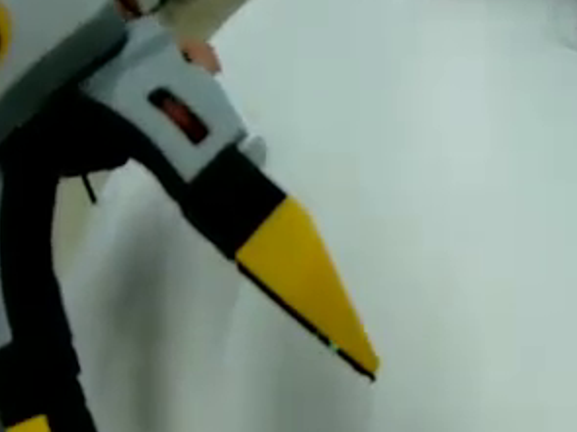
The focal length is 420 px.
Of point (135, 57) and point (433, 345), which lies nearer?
point (135, 57)

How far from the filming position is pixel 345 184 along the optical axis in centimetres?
22.8

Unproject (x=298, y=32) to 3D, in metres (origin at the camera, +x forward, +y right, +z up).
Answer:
(0.374, -0.004, 0.178)

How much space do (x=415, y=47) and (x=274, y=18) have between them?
0.170m

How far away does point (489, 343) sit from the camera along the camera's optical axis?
0.500 feet

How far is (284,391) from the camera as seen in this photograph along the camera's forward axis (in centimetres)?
16.4

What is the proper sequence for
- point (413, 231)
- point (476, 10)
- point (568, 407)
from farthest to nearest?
point (476, 10), point (413, 231), point (568, 407)

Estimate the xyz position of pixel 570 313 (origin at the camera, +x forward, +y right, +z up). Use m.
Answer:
(0.150, 0.125, -0.040)

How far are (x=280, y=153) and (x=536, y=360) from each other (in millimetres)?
187

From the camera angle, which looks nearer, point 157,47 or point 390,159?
point 157,47

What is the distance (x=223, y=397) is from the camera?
16.9 centimetres

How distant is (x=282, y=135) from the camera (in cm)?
26.9

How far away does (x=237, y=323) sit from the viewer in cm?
19.0

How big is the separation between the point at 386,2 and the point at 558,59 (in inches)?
7.39

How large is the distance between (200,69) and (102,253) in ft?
0.567

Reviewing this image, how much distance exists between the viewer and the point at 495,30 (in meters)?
0.325

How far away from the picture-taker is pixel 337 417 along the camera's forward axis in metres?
0.151

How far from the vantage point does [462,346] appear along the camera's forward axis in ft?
0.508

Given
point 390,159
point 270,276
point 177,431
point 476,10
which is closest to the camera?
point 270,276

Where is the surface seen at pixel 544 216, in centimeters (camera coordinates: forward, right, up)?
(18.6, 13.1, 0.5)

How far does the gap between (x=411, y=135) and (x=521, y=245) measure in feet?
0.323

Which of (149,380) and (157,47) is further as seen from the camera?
(149,380)
